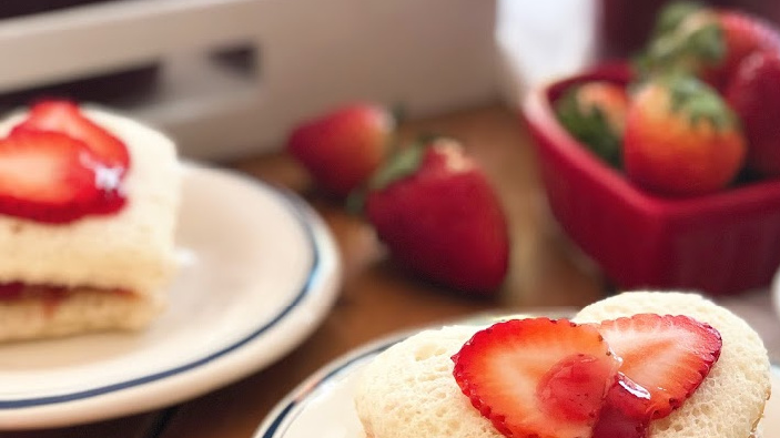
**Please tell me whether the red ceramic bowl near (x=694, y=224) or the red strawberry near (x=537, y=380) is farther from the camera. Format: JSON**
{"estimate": "red ceramic bowl"}

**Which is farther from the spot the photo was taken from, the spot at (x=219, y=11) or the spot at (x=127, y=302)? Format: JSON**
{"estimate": "spot at (x=219, y=11)"}

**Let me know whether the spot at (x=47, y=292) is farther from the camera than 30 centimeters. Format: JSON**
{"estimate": true}

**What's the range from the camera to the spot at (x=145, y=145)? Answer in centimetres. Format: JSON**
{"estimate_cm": 56.7}

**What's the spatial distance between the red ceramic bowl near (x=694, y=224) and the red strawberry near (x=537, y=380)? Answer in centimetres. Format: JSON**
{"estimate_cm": 14.5}

